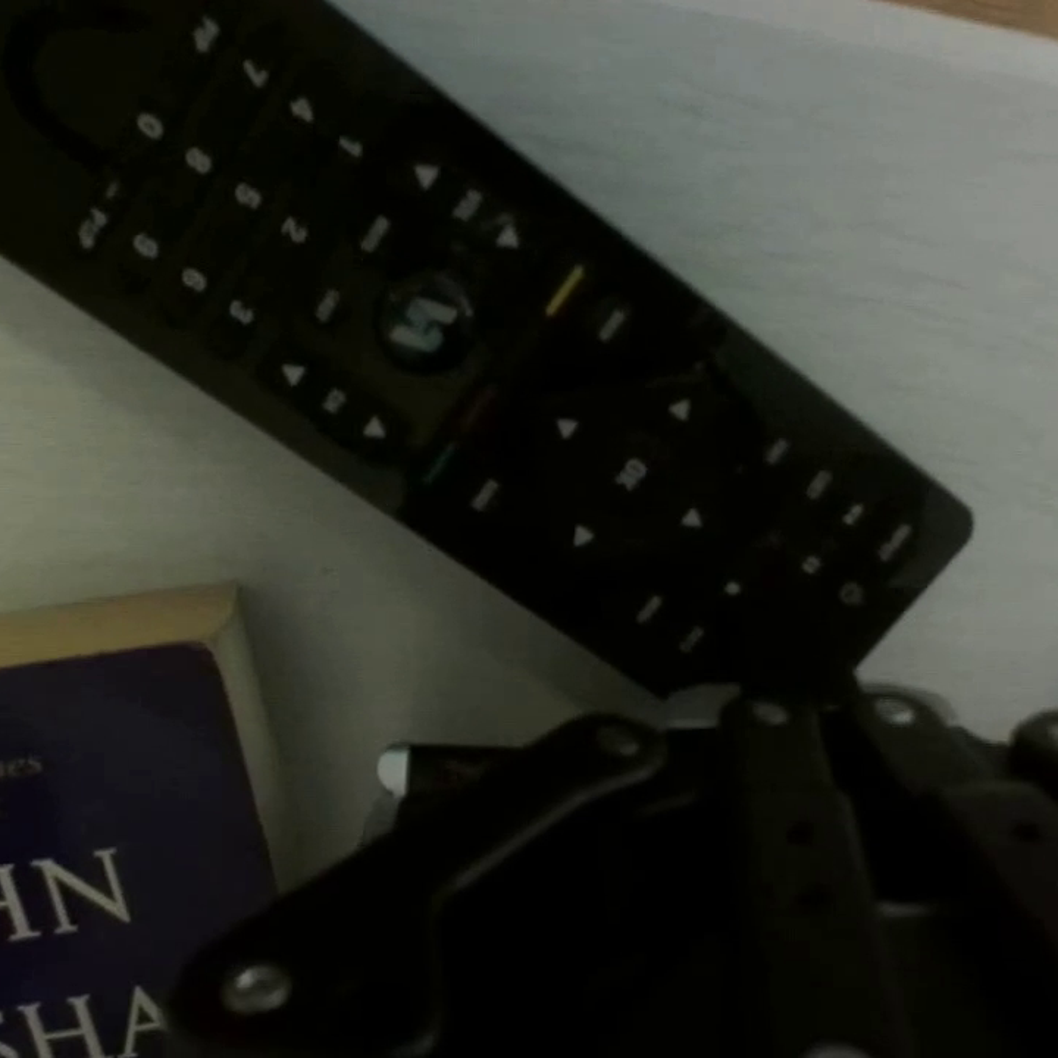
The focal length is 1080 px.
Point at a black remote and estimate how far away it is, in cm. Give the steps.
Pixel: (199, 156)
Opposite edges: (326, 471), (531, 165)
Apparent span = √((531 - 326)² + (471 - 165)²) = 368 px
Physical span ≈ 5.3 cm
Distance = focal length · physical span / apparent span = 1080 · 5.3 / 368 = 15.6 cm
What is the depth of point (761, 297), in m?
0.18
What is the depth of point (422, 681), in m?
0.20
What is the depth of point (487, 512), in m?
0.16
